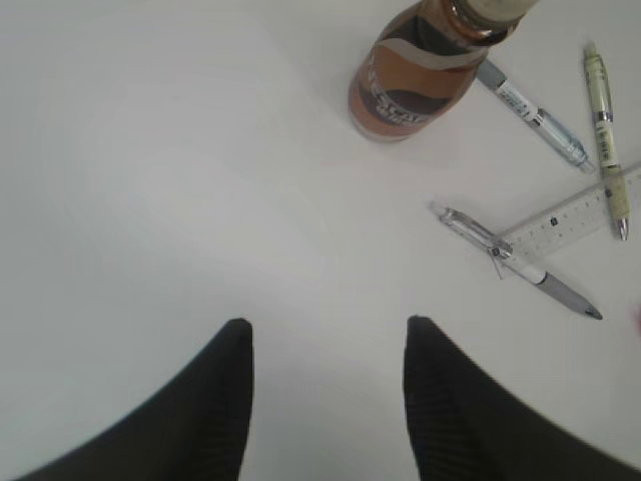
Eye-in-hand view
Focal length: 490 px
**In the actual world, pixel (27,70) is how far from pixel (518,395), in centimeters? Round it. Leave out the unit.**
38

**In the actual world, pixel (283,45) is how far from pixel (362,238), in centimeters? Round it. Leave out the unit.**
14

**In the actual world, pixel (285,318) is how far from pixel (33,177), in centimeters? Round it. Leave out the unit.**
18

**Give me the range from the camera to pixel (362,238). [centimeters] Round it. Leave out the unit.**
34

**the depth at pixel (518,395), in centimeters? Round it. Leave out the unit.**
35

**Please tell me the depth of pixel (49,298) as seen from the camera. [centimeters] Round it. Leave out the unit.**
30

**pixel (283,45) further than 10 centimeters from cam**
yep

